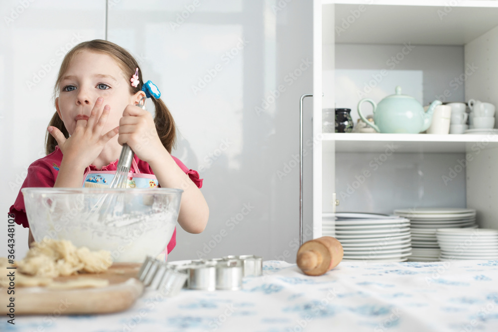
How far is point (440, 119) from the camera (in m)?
1.25
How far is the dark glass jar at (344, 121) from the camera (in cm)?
124.5
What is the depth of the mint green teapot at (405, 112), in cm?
121.1
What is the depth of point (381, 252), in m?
1.18
